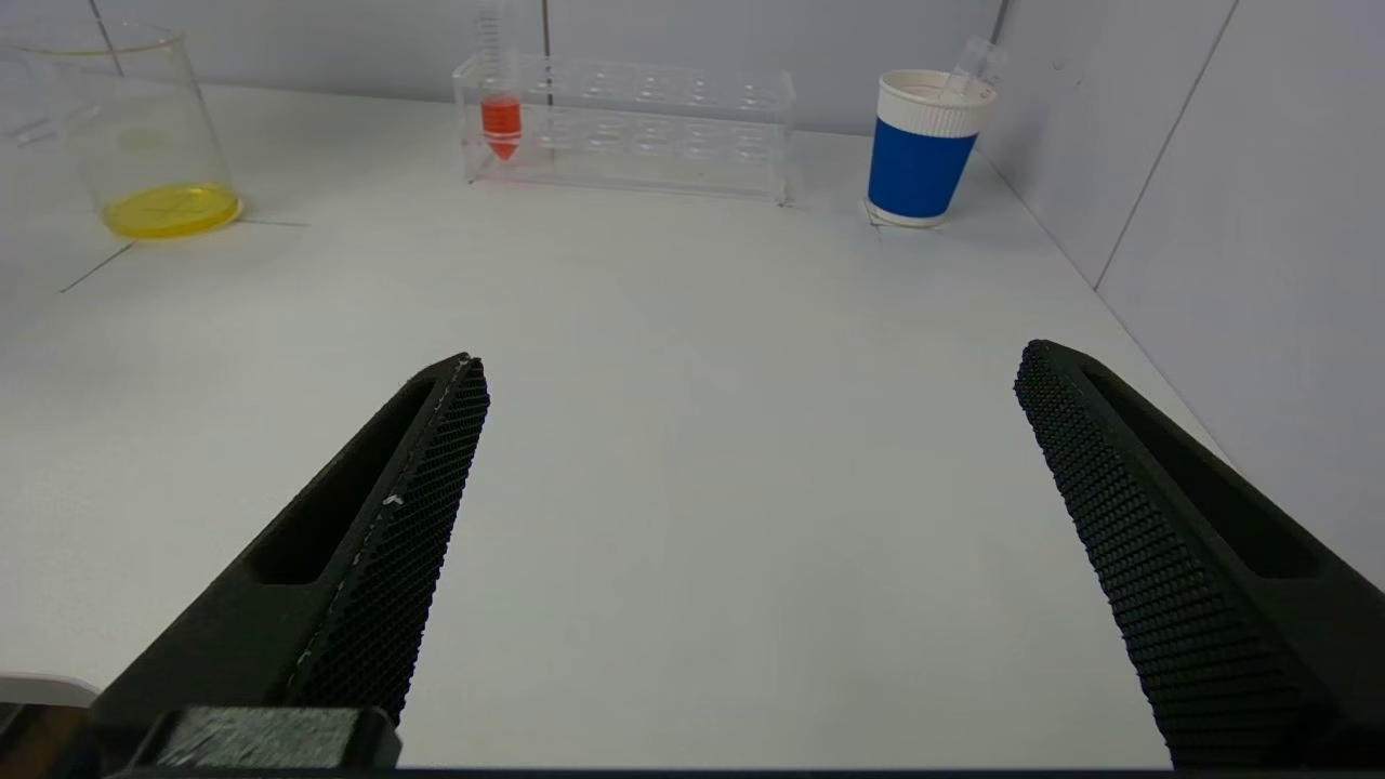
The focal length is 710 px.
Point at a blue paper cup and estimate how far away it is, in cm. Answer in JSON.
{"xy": [925, 126], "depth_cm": 45.6}
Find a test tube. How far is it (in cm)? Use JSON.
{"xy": [502, 117], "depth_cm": 50.1}
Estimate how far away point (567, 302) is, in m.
0.40
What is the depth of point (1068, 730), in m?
0.22
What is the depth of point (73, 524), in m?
0.26
